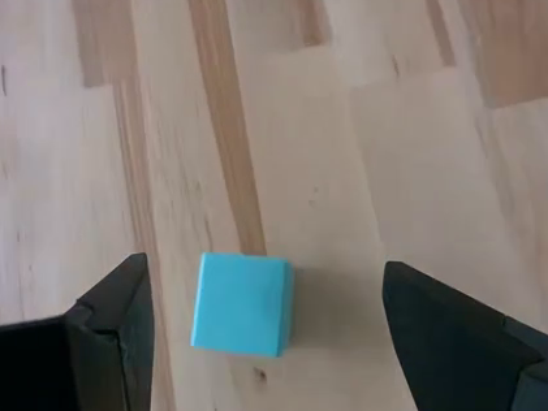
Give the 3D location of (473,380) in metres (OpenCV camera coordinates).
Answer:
(0.033, 0.029, 0.070)

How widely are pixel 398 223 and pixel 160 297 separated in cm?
9.5

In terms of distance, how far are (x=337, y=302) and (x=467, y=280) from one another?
47 mm

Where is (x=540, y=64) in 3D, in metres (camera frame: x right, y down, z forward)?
(0.104, -0.055, 0.164)

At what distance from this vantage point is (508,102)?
0.16m

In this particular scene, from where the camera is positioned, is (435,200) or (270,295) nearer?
(270,295)

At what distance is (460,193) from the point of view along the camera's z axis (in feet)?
0.51

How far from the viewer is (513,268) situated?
0.15 metres

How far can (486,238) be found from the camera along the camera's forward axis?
15.2cm

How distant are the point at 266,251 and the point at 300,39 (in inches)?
3.58

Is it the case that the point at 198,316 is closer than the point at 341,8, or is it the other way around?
the point at 198,316

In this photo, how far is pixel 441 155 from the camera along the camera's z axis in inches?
6.32

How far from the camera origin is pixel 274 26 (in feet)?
0.60

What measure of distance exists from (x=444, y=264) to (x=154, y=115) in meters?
0.13

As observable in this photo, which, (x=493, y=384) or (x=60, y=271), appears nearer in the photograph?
(x=493, y=384)

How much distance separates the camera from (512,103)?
16.2 centimetres

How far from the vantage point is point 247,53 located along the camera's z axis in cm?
18.0

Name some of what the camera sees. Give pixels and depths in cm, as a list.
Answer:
- small teal block (240, 306): 13.1 cm
